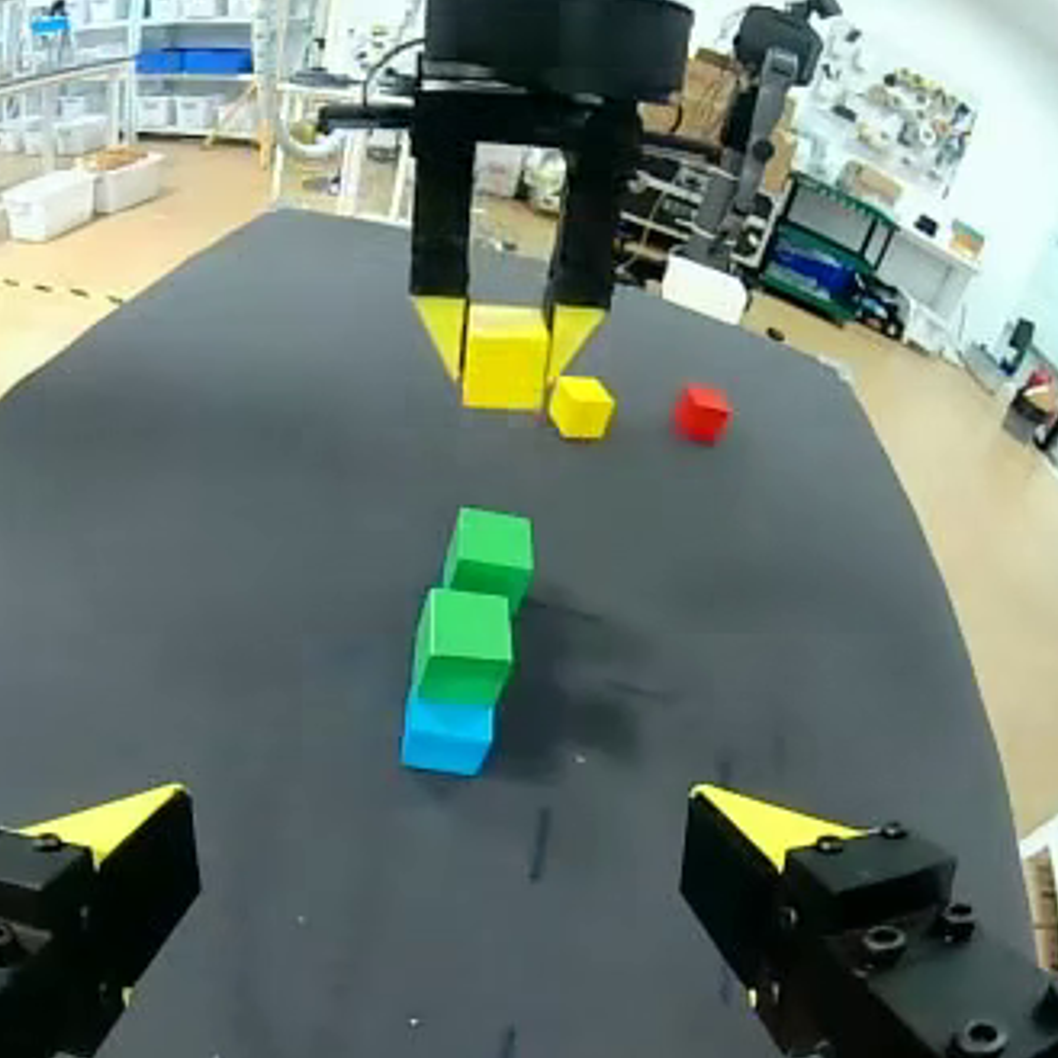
[request] Is the green cube at (467, 631)'s pixel column index in the image lower than the red cube at (705, 413)'s?
[reply] Yes.
[request] Consider two claims. First: the green cube at (467, 631) is farther from the lens than the red cube at (705, 413). Second: the red cube at (705, 413) is farther from the lens than the green cube at (467, 631). Which one is wrong, the second claim or the first claim?
[reply] The first claim.
[request] If the gripper always grabs whichever remaining object is closest to the camera, would it grab the red cube at (705, 413) earlier than the green cube at (467, 631)?
[reply] No.
[request] Cutting away the image from the bottom up, is the green cube at (467, 631) gone before the red cube at (705, 413)?
[reply] Yes.
[request] When the wrist drifts right in the image from above the red cube at (705, 413), is it going toward or away from the yellow cube at (503, 339)?
[reply] Away from.
[request] Treating the image as a 2D array with row 0 at the bottom, is the green cube at (467, 631) in a lower-numbered row than the red cube at (705, 413)?
[reply] Yes.
